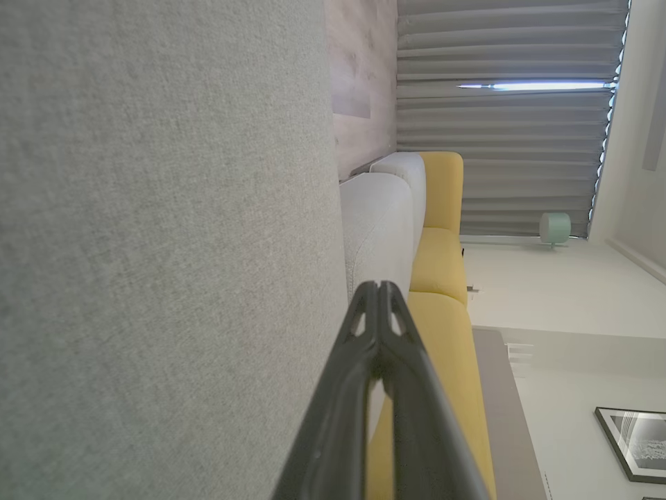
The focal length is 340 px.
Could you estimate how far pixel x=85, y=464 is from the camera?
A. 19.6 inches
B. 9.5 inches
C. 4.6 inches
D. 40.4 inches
C.
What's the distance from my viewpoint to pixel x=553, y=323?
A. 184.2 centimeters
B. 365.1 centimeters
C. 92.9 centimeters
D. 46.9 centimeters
A.
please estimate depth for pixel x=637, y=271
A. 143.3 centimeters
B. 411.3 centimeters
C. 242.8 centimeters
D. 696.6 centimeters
C.
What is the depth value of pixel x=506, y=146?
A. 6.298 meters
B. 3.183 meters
B.
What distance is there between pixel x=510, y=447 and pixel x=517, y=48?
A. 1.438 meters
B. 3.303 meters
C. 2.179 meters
B.
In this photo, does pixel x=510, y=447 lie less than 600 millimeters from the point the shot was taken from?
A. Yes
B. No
B.
